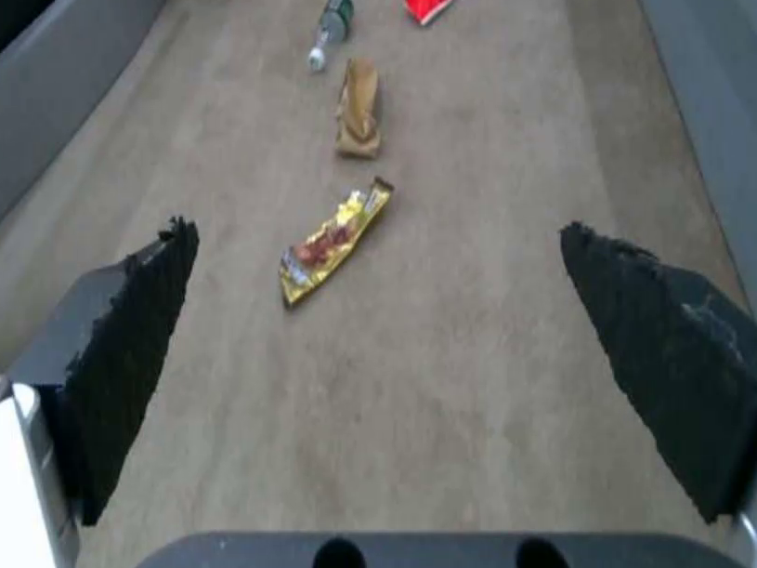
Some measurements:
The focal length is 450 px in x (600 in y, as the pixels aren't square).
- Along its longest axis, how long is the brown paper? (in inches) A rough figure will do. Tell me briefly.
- I'd say 7 inches.
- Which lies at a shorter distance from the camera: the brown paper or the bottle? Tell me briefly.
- The brown paper is closest.
